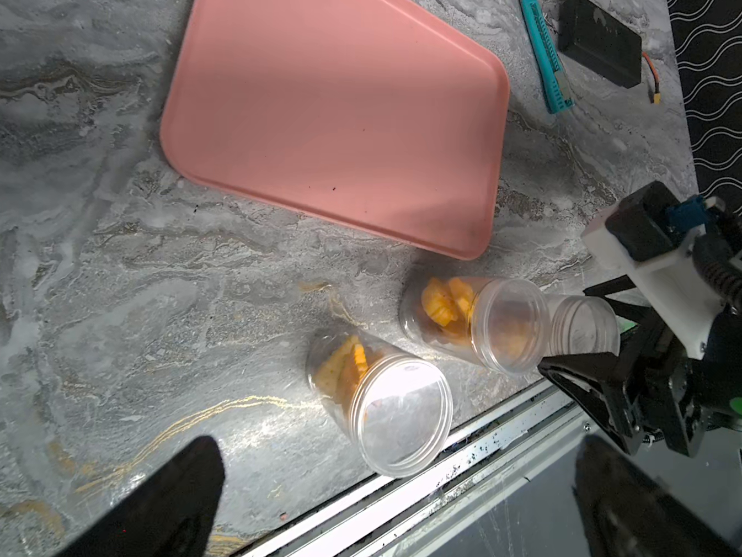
- Sorting by position in the frame with the lowest in the image listed first, which of the black battery pack at (597,41) or the jar at (483,319) comes first? Return JSON.
- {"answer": "the jar"}
- After the black battery pack at (597,41) and the jar at (483,319) trade places, the black battery pack at (597,41) ends up on which side of where it started in the image, left or right? Return JSON.
- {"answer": "left"}
- In a left-right flipped copy of this picture, which side would the black battery pack at (597,41) be on relative to the jar at (483,319), right or left? Return JSON.
- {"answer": "left"}
- If the photo is cropped starting at the upper edge, would the jar at (483,319) be removed before the black battery pack at (597,41)? Return JSON.
- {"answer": "no"}
- Would the centre of the photo get closer to the teal utility knife at (553,75) if the teal utility knife at (553,75) were nudged slightly leftward? Return JSON.
- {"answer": "yes"}
- Would pulling the teal utility knife at (553,75) to the right bring it closer to the centre of the photo? Return JSON.
- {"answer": "no"}
